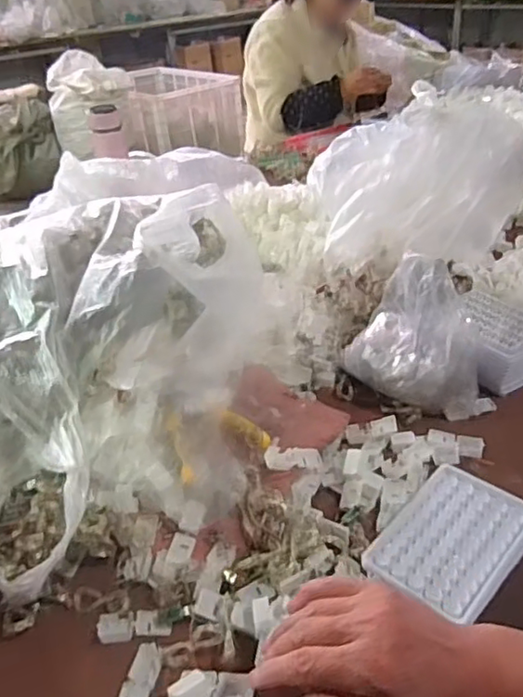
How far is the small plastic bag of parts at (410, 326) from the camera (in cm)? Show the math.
Edge pixels: (413, 255), (413, 410)
Physical size ≈ 17.3 cm
Size in the image = 410 - 255 = 155 px
Focal length ≈ 610 px
Distance from the camera = focal length × physical size / size in the image = 610 × 17.3 / 155 = 68.1 cm
